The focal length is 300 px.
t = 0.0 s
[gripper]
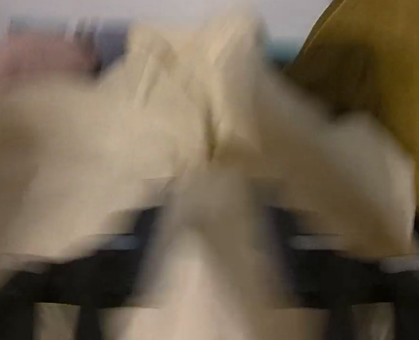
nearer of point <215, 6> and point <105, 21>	point <215, 6>
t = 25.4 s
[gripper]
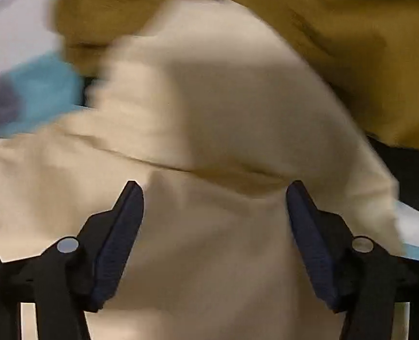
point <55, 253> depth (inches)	2.9
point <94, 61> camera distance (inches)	8.8
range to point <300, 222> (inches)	3.9
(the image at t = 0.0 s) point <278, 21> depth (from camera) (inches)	8.9
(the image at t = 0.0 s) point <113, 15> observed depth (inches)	12.8
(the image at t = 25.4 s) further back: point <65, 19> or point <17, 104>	point <17, 104>
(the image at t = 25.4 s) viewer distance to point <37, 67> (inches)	13.8
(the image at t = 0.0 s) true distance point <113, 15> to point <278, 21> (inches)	8.6
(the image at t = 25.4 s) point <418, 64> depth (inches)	3.6
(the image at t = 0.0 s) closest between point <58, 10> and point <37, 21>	point <58, 10>
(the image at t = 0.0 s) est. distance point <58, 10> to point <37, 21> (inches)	4.4
